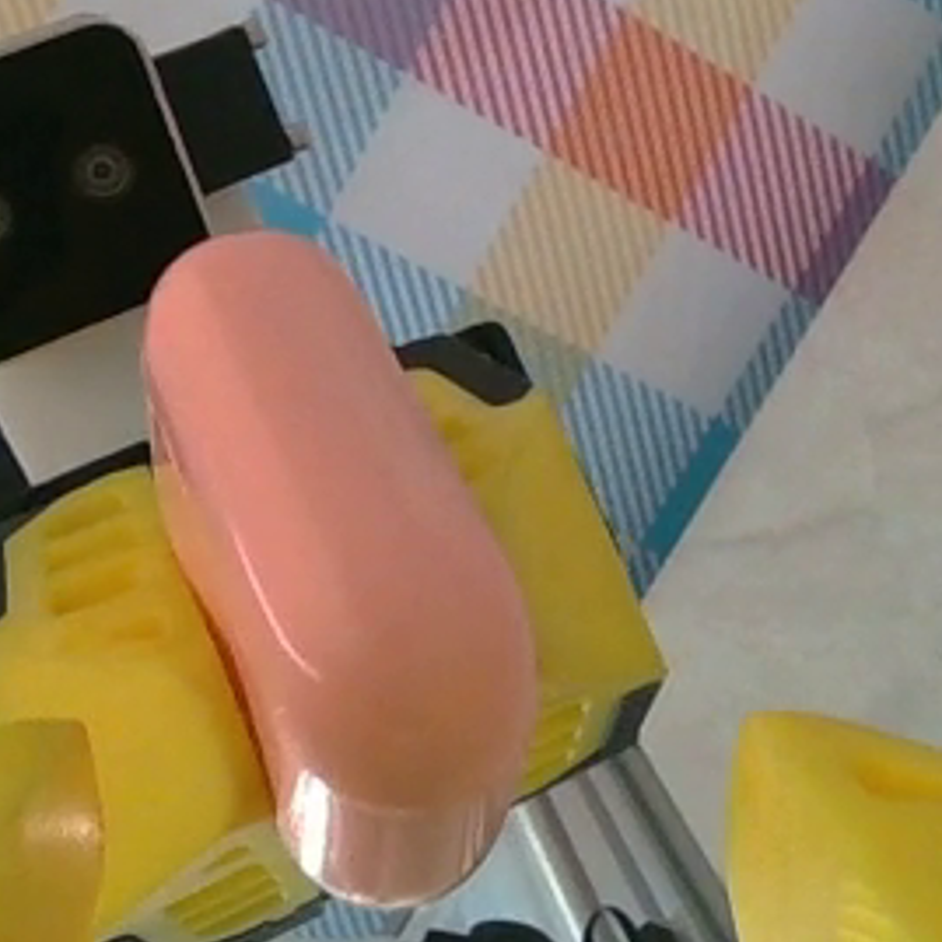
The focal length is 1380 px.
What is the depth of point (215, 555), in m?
0.118
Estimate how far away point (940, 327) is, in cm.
64.4
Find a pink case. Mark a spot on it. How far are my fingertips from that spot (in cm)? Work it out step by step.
Where the fingertips would meet: pixel (408, 786), depth ≈ 9.3 cm
Pink case: pixel (344, 562), depth ≈ 10.5 cm
Ahead = object depth - fingertip depth = 10.5 - 9.3 = 1.2 cm
Right of the fingertips ≈ -0.5 cm
Down from the fingertips ≈ -1.3 cm
Distance = sqrt(ahead^2 + right^2 + down^2) = sqrt(1.2^2 + (-0.5)^2 + (-1.3)^2) = 1.8 cm
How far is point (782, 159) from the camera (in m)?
0.780
